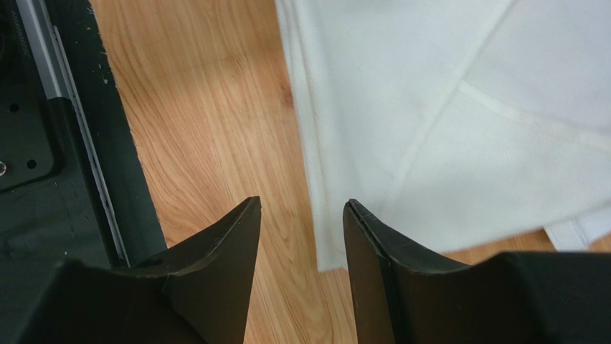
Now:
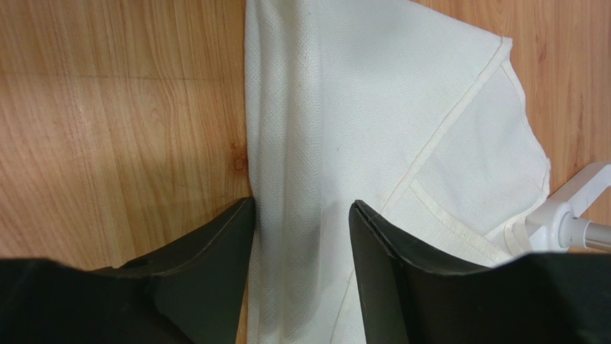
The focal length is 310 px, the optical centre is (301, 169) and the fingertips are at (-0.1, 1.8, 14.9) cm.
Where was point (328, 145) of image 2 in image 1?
[348, 68]
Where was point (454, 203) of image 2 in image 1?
[525, 97]
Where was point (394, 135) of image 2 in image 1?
[423, 46]
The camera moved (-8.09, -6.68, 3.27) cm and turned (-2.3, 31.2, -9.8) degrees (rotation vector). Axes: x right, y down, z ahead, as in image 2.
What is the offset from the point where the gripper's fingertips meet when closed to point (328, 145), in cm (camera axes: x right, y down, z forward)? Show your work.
Match in image 1: (348, 68)
Lens distortion: small
Corrected for the turn = (348, 68) rotated by (2.3, -31.2, 9.8) degrees = (192, 43)
Shift in x = 192 - 328 = -136 px
Pixels from centre = 192 - 301 = -109 px
Depth = (focal length × move right - pixels from centre × move ahead) / shift = (310 × (-8.09) - (-109) × 3.27) / (-136) = (-2507.9 - (-356.43)) / (-136) = -2151.47 / (-136) = 15.8 cm
Right of the camera = (x - centre x) × depth / focal length = (328 - 301) × 15.8 / 310 = 1.4 cm
Down from the camera = (y - centre y) × depth / focal length = (145 - 169) × 15.8 / 310 = -1.2 cm
From the fingertips = (right, down, depth) - fingertips = (1.4, -1.2, 15.8) - (-0.1, 1.8, 14.9) = (1.5, -3.0, 0.9) cm
Between the fingers? no
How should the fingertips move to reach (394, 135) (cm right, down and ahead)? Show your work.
Match in image 1: (423, 46)
Lens distortion: small
Corrected for the turn = (423, 46) rotated by (2.3, -31.2, 9.8) degrees = (268, 48)
Shift in x = 268 - 394 = -126 px
Pixels from centre = 268 - 301 = -33 px
Depth = (focal length × move right - pixels from centre × move ahead) / shift = (310 × (-8.09) - (-33) × 3.27) / (-126) = (-2507.9 - (-107.91)) / (-126) = -2399.99 / (-126) = 19.0 cm
Right of the camera = (x - centre x) × depth / focal length = (394 - 301) × 19.0 / 310 = 5.7 cm
Down from the camera = (y - centre y) × depth / focal length = (135 - 169) × 19.0 / 310 = -2.1 cm
From the fingertips = (right, down, depth) - fingertips = (5.7, -2.1, 19.0) - (-0.1, 1.8, 14.9) = (5.8, -3.9, 4.1) cm
Between the fingers? no
